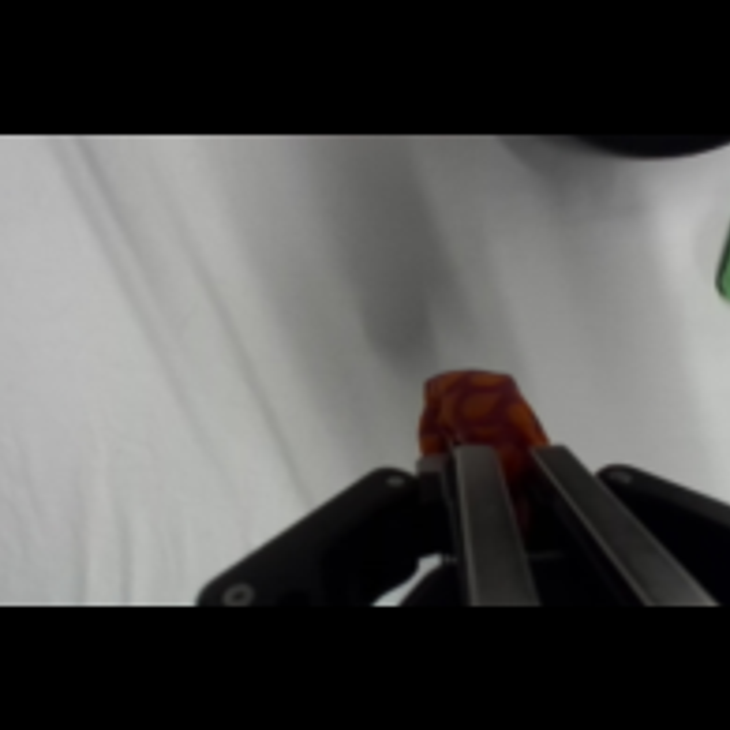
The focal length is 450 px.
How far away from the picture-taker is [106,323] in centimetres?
30.9

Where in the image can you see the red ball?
[469, 417]

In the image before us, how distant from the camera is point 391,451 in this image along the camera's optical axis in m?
0.315

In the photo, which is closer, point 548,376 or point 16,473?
point 548,376

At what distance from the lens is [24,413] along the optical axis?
0.324 meters

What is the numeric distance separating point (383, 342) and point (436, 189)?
10.1 centimetres

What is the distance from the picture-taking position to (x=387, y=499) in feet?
0.334

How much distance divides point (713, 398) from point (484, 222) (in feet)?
0.644

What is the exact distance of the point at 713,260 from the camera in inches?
10.94

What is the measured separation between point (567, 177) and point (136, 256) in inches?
10.78

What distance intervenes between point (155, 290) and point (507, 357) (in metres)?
0.235

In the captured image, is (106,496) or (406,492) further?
(106,496)

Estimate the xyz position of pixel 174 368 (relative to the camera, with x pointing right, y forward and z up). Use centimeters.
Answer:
(-12.8, 31.2, -0.3)

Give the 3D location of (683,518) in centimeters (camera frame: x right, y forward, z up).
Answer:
(6.7, 9.1, -3.2)

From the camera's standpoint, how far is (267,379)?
1.017 feet

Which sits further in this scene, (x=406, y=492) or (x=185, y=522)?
(x=185, y=522)

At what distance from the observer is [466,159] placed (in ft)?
0.903

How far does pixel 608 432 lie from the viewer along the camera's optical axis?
0.996 ft
